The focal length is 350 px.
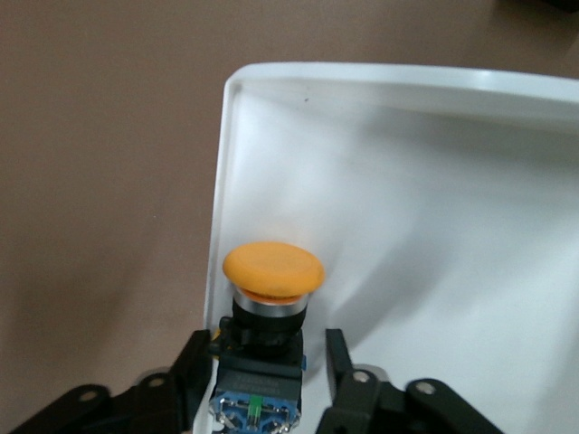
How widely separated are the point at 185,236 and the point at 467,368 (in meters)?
0.298

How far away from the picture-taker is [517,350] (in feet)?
0.517

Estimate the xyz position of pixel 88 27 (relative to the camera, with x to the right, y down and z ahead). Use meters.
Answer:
(-0.194, -0.183, 0.331)

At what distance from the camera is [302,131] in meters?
0.135

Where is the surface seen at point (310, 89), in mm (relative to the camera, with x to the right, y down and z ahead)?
(6, -42, 114)

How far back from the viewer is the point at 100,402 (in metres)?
0.105

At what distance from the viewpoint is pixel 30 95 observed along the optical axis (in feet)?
1.144

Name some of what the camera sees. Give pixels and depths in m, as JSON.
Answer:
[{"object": "button", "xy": [268, 312], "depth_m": 0.126}]

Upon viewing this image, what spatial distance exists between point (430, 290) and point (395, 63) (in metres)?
0.253

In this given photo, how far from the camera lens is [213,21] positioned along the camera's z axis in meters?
0.326

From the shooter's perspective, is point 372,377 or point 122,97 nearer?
point 372,377

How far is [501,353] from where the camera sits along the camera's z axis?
15.9 centimetres

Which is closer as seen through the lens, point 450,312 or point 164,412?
point 164,412

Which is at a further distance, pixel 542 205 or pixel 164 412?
pixel 542 205

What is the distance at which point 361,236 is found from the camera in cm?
14.8

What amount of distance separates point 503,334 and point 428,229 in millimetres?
63

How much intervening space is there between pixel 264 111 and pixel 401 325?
0.364 feet

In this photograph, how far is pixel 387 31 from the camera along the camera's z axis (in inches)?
12.70
